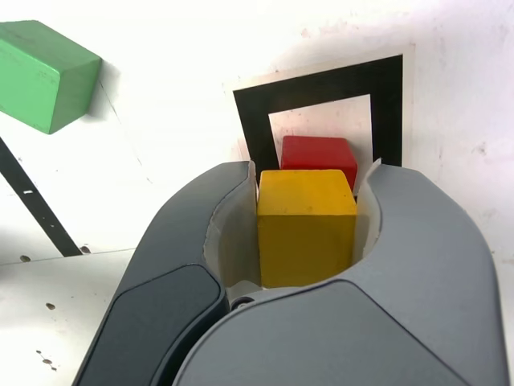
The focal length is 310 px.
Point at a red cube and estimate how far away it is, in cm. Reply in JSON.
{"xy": [319, 150], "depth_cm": 18.3}
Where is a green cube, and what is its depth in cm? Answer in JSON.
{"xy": [43, 76], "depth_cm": 15.5}
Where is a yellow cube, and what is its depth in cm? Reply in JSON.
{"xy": [307, 230], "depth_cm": 11.8}
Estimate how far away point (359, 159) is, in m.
0.21
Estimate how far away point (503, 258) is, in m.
0.24
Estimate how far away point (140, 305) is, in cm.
6.7
